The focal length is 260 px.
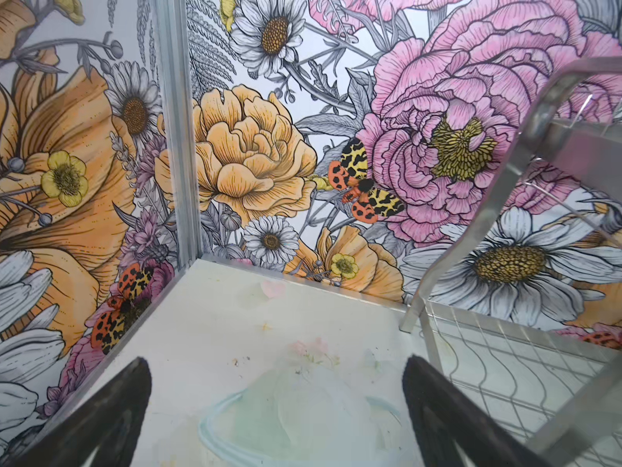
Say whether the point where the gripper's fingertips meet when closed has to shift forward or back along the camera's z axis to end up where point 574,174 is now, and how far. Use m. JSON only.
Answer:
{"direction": "forward", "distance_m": 0.167}

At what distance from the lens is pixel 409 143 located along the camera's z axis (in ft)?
1.486

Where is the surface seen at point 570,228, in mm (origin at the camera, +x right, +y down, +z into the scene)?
(415, -9, 481)

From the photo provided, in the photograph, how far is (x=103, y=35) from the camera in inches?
11.76

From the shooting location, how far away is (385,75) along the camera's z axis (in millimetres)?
412

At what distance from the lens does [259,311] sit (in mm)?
495

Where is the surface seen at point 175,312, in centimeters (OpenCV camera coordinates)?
(-25.0, 13.5, 45.6)

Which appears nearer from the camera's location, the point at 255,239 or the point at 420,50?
the point at 420,50

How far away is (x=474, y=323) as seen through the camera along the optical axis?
0.498 meters

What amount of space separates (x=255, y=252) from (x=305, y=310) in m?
0.181

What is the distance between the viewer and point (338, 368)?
43.4cm

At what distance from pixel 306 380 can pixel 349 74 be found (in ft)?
1.471

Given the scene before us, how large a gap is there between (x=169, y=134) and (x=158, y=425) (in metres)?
0.434

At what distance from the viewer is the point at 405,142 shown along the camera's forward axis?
1.485 feet

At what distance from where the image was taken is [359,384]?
0.420 m

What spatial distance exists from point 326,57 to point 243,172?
241 mm

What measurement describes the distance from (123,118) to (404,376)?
1.489 ft

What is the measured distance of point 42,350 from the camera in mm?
300

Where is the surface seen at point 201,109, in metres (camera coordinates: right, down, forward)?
(-0.210, -0.221, 0.471)

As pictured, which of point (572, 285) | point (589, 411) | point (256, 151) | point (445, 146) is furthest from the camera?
point (572, 285)

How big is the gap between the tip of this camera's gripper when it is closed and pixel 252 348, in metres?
0.371

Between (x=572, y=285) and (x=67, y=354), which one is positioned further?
(x=572, y=285)

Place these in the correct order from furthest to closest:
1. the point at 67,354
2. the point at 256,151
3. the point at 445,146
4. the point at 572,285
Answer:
the point at 572,285, the point at 256,151, the point at 445,146, the point at 67,354

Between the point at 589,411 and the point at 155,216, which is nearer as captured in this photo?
the point at 589,411

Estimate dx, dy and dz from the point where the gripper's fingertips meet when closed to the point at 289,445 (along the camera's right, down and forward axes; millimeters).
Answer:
(-17, 201, 242)

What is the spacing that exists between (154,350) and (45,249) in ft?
0.675

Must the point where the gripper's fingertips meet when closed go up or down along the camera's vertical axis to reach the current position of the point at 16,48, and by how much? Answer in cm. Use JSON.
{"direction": "up", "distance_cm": 21.6}
